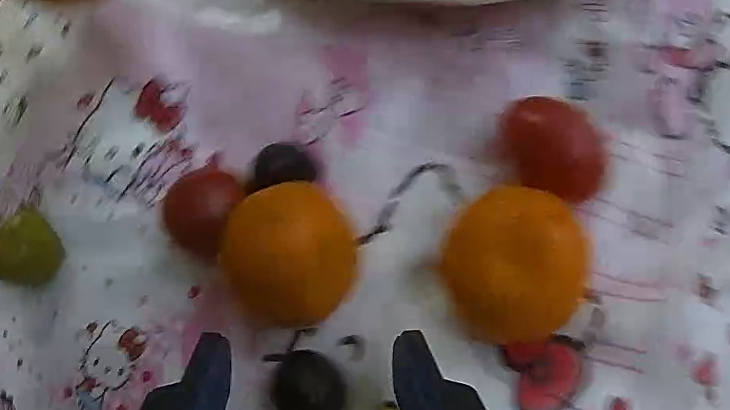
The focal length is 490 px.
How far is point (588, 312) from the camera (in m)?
0.130
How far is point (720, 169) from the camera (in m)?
0.123
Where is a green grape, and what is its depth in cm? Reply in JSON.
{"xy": [23, 246], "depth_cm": 15.9}
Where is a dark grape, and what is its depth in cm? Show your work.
Position in the image: (309, 393)
Edge pixels: (274, 407), (343, 375)
Size in pixels = sqrt((343 - 274)^2 + (407 - 375)^2) = 76 px
Physical size ≈ 2.2 cm
Depth = focal length * physical size / size in pixels = 490 * 2.2 / 76 = 14.2 cm
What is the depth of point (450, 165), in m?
0.156
